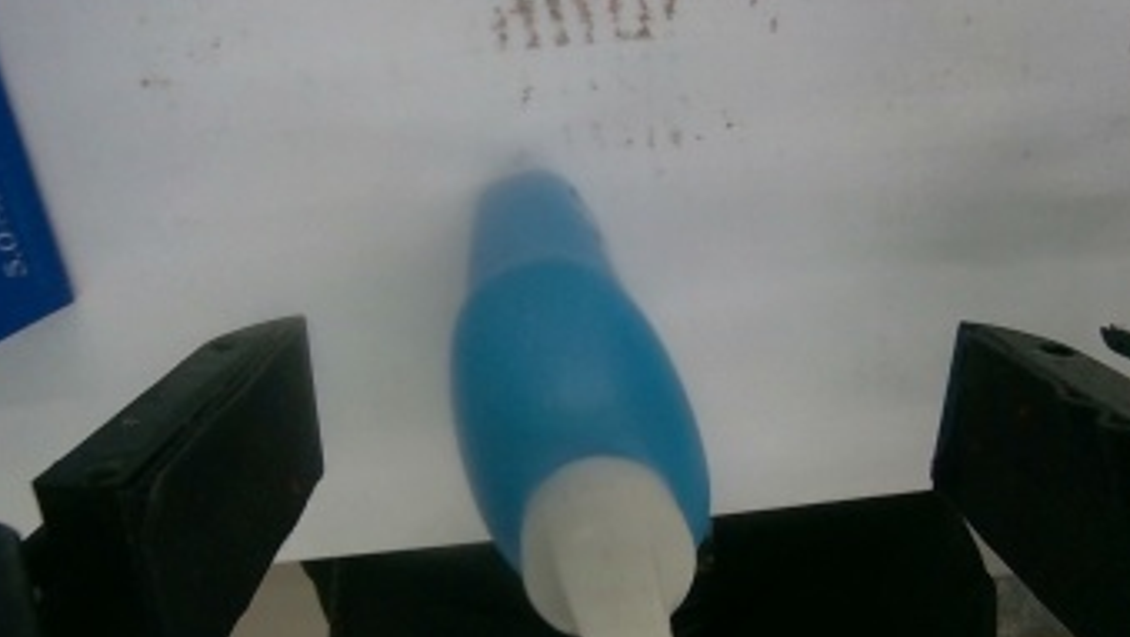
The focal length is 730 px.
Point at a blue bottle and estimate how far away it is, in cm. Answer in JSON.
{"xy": [575, 405], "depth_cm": 16.3}
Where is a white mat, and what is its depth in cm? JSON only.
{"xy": [878, 155], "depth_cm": 32.0}
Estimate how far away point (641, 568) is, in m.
0.144
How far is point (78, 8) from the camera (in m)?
0.271
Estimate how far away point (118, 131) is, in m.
0.288
